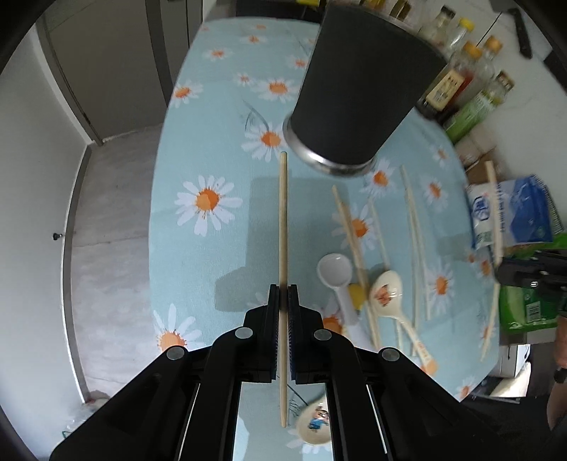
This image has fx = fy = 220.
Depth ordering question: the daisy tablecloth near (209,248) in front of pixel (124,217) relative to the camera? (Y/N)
Y

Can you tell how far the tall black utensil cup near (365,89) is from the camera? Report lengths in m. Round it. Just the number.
0.13

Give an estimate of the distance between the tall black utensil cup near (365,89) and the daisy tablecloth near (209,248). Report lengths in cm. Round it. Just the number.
18

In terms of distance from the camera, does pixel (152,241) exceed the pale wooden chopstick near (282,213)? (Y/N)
Y

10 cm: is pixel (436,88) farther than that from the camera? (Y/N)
Y

